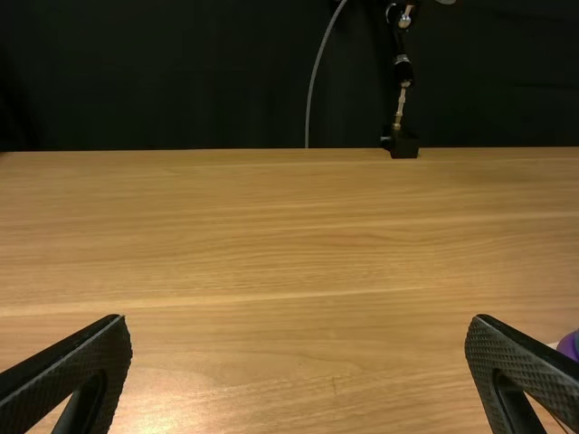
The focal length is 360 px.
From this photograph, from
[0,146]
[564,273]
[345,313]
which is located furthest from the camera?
[0,146]

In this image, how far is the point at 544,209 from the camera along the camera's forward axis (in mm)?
467

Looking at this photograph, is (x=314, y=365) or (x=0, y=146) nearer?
(x=314, y=365)

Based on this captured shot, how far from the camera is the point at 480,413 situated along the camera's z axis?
23.1cm

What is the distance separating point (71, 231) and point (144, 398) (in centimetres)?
23.5

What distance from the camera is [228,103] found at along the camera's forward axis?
24.46 inches

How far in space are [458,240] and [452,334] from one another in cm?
14.3

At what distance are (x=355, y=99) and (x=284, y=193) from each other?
0.904 feet

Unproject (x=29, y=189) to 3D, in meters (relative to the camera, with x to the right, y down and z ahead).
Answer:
(-0.344, -0.034, 0.458)

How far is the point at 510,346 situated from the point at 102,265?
0.356m

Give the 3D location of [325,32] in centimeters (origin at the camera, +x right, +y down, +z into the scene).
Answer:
(5.4, -30.2, 58.0)

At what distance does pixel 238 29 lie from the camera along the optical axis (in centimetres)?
56.6

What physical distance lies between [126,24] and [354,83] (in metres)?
0.383

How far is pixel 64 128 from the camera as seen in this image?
613 mm

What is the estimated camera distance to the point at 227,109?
62.6cm

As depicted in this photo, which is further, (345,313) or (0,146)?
(0,146)

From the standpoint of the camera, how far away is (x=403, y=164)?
0.577 metres

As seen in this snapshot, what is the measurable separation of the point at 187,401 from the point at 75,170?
41.7cm

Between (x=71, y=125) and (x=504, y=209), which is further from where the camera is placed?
(x=71, y=125)

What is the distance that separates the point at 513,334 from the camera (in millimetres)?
72

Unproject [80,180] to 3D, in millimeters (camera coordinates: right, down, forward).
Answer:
(-294, -48, 486)

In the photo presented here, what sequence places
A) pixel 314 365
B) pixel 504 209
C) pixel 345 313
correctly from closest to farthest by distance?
pixel 314 365
pixel 345 313
pixel 504 209

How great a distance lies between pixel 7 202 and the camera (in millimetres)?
428
